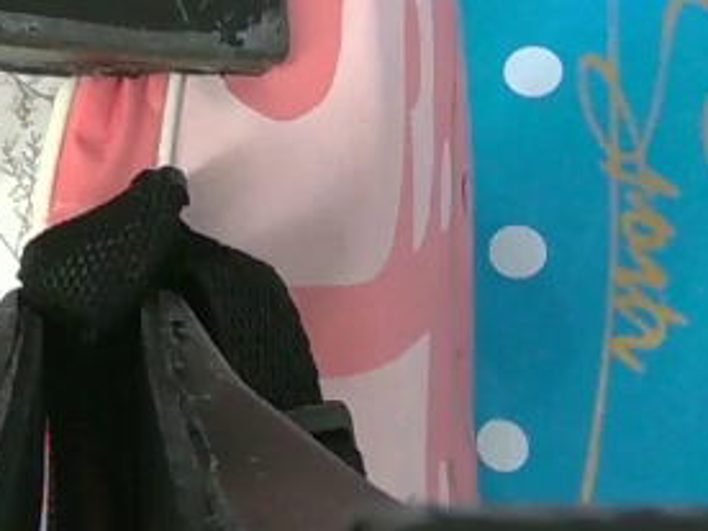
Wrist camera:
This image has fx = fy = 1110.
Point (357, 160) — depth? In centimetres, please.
Its depth is about 17.8 centimetres.
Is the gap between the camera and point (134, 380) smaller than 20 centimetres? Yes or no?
Yes
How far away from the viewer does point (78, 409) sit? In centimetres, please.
Somewhere near 12.8 centimetres.
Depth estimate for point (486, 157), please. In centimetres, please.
It's 39.4 centimetres away.
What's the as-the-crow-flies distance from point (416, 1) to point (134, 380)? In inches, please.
About 4.1 inches, straight-line.
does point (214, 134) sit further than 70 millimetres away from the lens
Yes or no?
Yes
